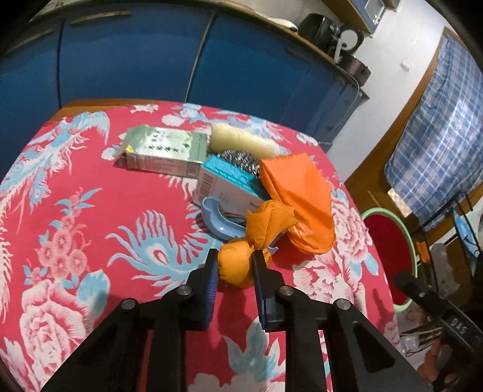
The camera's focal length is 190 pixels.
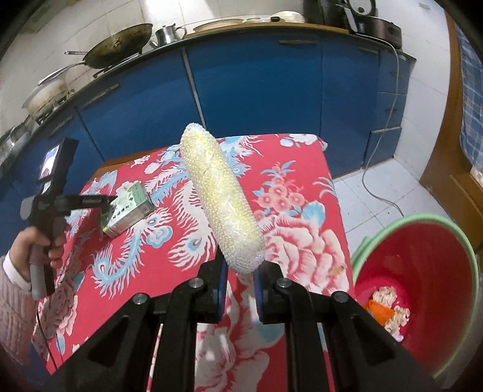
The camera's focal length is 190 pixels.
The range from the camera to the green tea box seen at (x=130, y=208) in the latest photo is 9.1 inches.
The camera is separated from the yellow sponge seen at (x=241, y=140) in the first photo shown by 7.7 inches.
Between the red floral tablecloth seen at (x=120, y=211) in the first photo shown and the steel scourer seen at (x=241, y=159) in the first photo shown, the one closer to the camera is the red floral tablecloth.
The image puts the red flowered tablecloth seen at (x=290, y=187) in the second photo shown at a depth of 9.3 inches.
